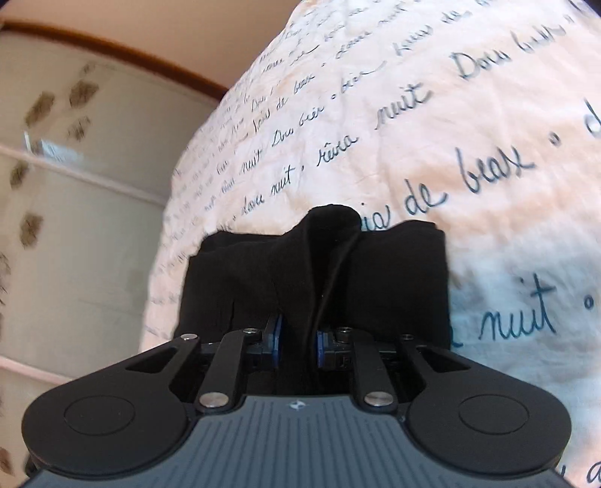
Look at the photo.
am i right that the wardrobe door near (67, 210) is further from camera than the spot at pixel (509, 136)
Yes.
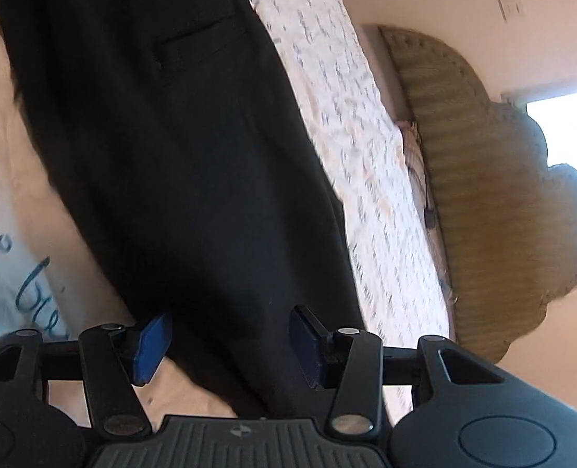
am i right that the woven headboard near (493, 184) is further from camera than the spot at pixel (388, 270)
Yes.
